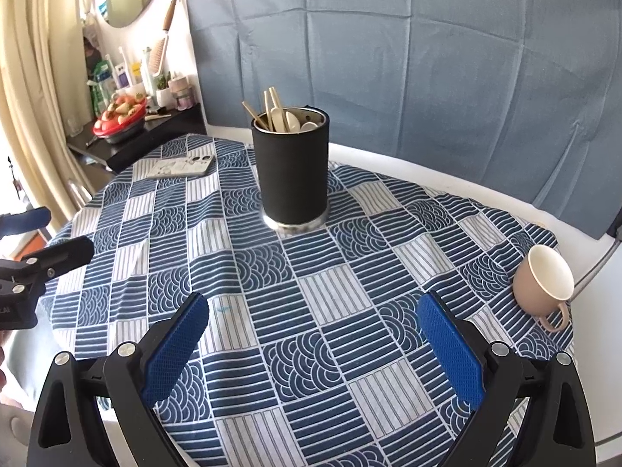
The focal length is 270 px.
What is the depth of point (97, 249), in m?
0.379
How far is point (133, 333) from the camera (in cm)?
27.4
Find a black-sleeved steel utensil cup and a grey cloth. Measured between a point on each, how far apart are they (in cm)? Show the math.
Black-sleeved steel utensil cup: at (290, 160), depth ≈ 33.1 cm
Grey cloth: at (495, 61), depth ≈ 31.1 cm
Difference in the image plane ≈ 40.2 cm
Depth difference = 33.1 − 31.1 = 2.0 cm
Total distance = √(difference in the image plane² + depth difference²) = √(40.2² + 2.0²) = 40.2 cm
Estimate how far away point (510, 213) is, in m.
0.422
